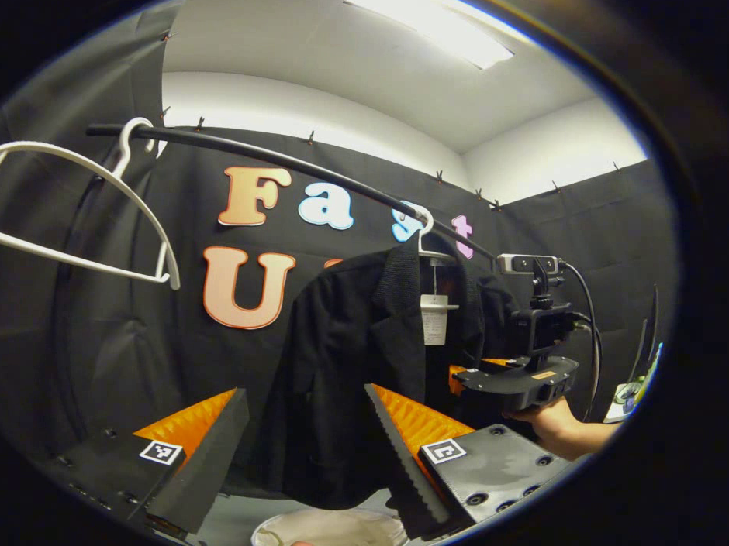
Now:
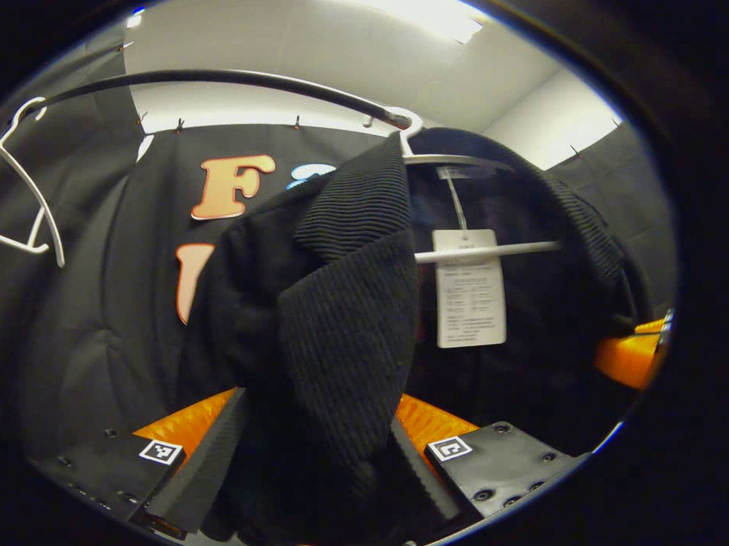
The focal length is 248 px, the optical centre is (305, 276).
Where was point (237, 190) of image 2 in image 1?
[259, 200]
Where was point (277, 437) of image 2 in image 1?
[351, 384]
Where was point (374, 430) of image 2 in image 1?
[400, 371]
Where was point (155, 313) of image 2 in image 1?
[177, 303]
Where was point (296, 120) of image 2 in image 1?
[311, 135]
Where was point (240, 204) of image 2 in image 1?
[262, 214]
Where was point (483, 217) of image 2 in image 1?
[448, 287]
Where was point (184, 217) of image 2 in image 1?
[209, 219]
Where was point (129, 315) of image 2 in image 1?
[155, 306]
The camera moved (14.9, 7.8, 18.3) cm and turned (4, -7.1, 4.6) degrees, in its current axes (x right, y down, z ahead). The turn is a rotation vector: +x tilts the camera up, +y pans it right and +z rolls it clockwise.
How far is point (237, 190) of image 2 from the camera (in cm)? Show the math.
Match in image 1: (259, 200)
Lens distortion: too large to triangulate
Depth by eye ≈ 82.4 cm
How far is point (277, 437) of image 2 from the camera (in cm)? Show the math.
Match in image 1: (351, 384)
Lens distortion: too large to triangulate
Depth by eye ≈ 14.0 cm
